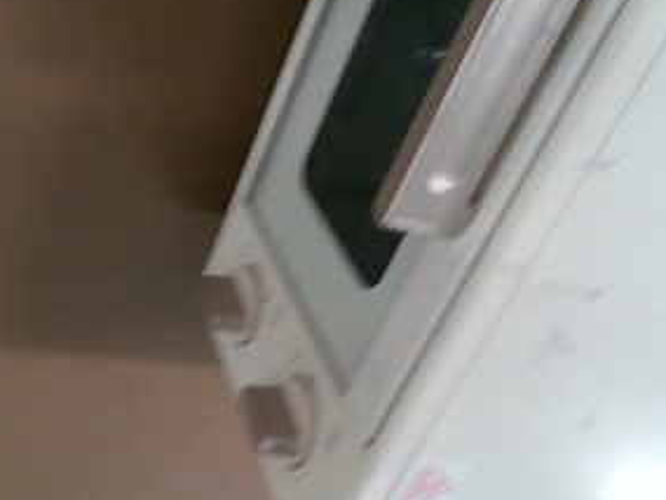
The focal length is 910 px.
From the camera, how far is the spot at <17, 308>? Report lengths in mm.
Estimated at 464 millimetres.

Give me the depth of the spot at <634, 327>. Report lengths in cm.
I'd estimate 30.8 centimetres.

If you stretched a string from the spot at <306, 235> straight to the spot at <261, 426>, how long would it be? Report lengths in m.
Close to 0.079 metres.

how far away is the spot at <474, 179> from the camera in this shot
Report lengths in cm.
About 26.6 centimetres from the camera.

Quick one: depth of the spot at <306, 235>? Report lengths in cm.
It's 37.2 centimetres away.

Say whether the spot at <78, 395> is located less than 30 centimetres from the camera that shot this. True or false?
False

